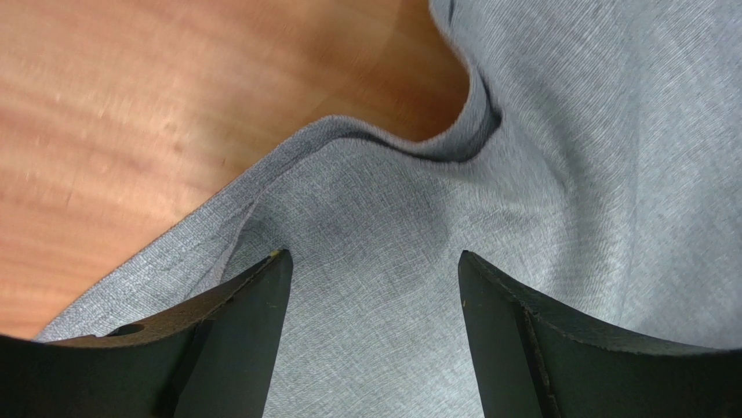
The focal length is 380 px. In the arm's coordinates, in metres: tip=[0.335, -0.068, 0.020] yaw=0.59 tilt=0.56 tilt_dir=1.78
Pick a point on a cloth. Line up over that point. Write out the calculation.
Cloth: pixel (575, 180)
Spot straight below the gripper: (370, 251)
Offset right in the image ≈ 0.087 m
Offset up in the image ≈ 0.028 m
Image right, in the arm's axes = (cos(yaw), sin(yaw)) = (cos(0.59), sin(0.59)) = (0.831, 0.556)
Image up, in the arm's axes = (-sin(yaw), cos(yaw)) = (-0.556, 0.831)
Move = offset right × image right + offset up × image up = 0.087 × (0.831, 0.556) + 0.028 × (-0.556, 0.831) = (0.057, 0.072) m
New position = tip + move = (0.335, -0.068) + (0.057, 0.072) = (0.392, 0.004) m
Distance to move = √(0.057² + 0.072²) = 0.092 m
Already lined up (within 0.02 m)? 0.092 ≥ 0.02, so no
